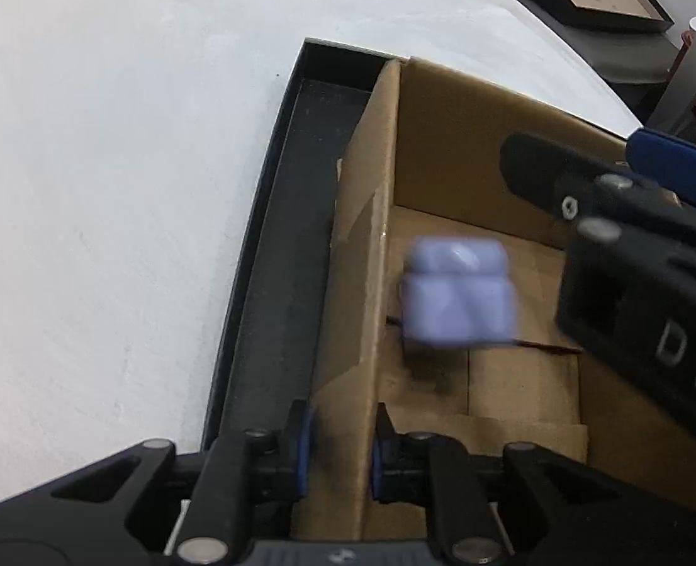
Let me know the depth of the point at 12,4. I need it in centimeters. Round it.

Somewhere near 30 centimeters.

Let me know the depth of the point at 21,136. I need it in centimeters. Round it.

Somewhere near 24 centimeters.

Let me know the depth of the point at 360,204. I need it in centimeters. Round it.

Somewhere near 16 centimeters.

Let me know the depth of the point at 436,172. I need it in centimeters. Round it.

Somewhere near 23 centimeters.

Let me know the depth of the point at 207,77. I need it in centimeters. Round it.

Somewhere near 29 centimeters.

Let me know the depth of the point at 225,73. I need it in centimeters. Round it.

Somewhere near 30 centimeters.

